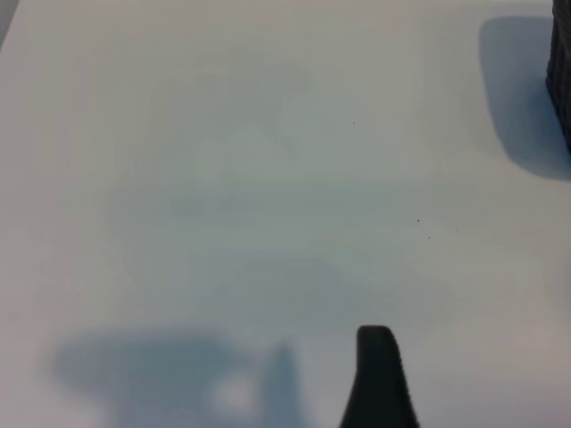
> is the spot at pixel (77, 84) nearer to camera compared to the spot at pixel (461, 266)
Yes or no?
No
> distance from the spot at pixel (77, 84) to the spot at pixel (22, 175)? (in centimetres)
Somewhere around 8.5cm.
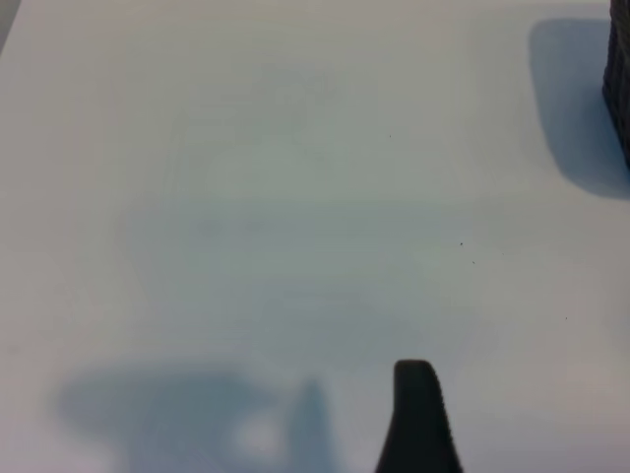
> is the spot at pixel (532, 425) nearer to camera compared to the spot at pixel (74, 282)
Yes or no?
Yes
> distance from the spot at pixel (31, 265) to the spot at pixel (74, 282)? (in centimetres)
Somewhere around 2.8cm.
